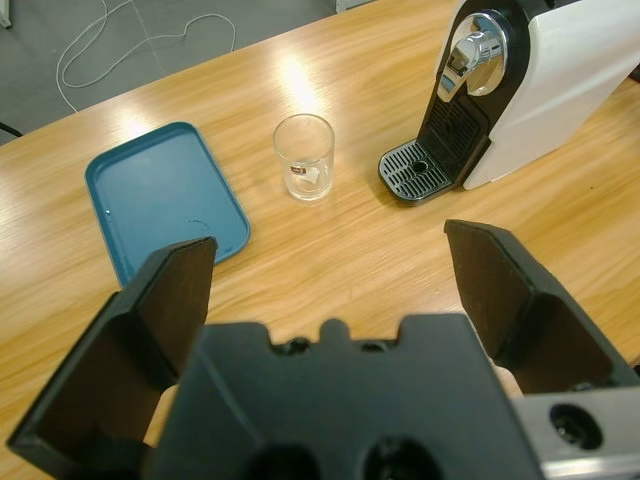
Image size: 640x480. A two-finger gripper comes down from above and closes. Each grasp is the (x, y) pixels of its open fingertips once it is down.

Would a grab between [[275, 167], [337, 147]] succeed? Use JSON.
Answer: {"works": true}

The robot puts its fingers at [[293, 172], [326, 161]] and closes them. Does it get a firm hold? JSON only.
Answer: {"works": false, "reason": "too_narrow"}

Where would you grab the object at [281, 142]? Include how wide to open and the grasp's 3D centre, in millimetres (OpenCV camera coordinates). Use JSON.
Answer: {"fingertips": [[269, 156], [341, 148]], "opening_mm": 90, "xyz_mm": [-26, -132, 367]}

